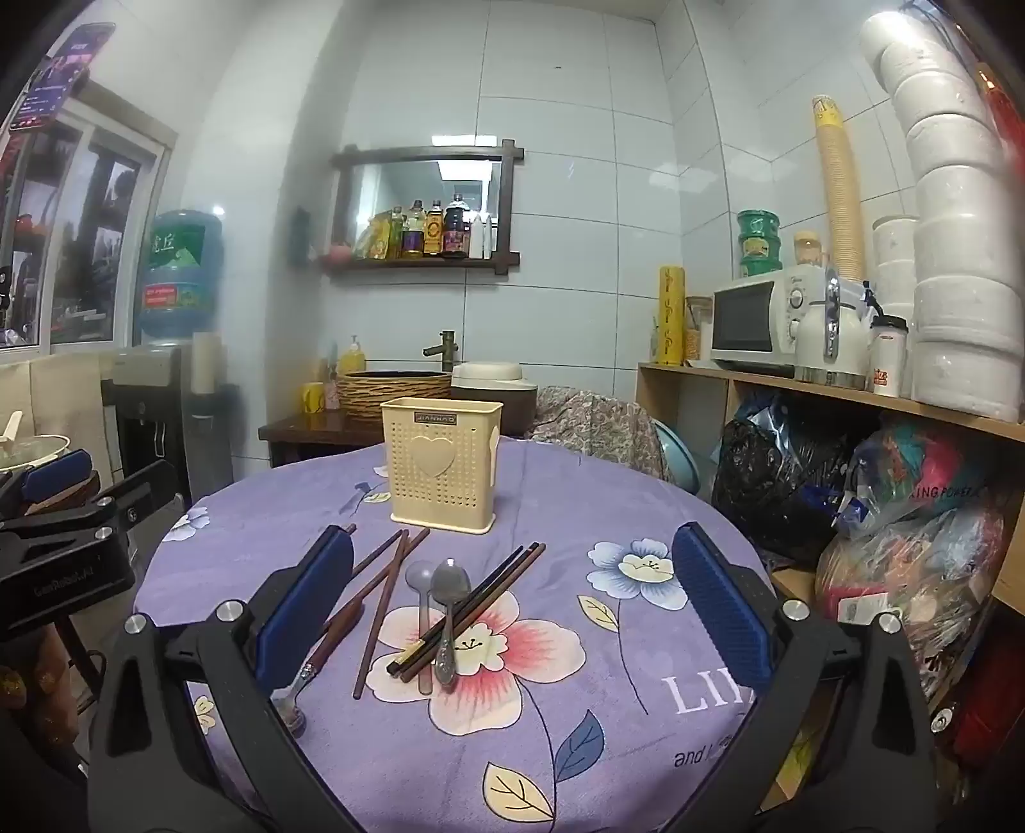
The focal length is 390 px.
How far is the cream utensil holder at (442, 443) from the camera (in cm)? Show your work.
True size ≈ 13.5 cm
Edges: (387, 461), (495, 468)
Size in the image = √((495 - 387)² + (468 - 461)²) = 108 px
Distance = focal length · true size / size in the image = 390 · 13.5 / 108 = 48.8 cm
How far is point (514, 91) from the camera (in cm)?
129.0
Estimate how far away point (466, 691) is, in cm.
21.9
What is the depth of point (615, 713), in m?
0.197
